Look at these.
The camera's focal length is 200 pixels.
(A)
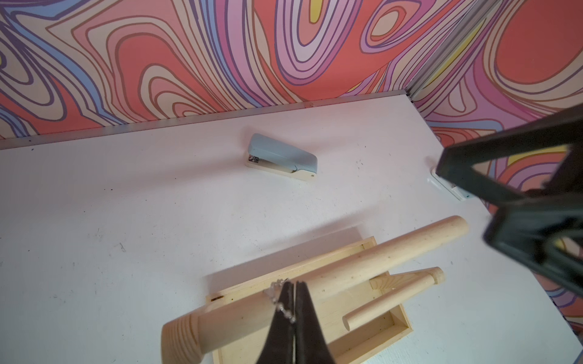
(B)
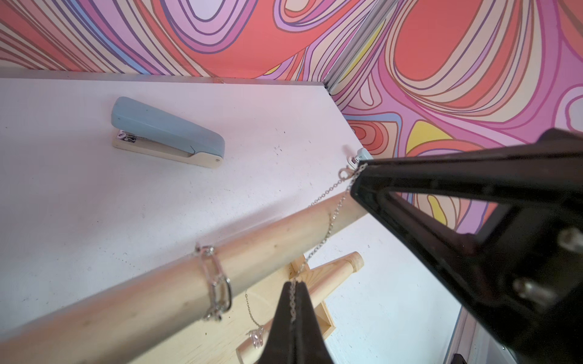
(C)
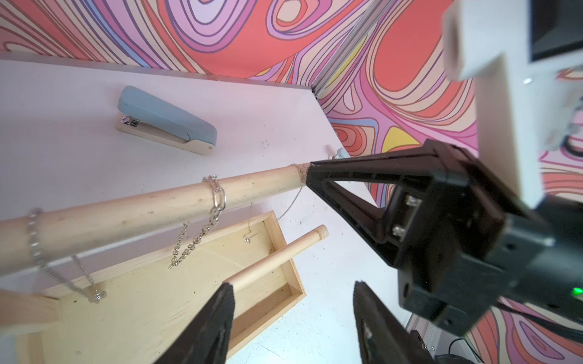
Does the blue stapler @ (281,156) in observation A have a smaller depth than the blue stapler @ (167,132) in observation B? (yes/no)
No.
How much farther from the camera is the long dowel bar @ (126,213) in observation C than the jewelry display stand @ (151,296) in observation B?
3 cm.
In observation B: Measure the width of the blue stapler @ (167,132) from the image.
Approx. 7 cm.
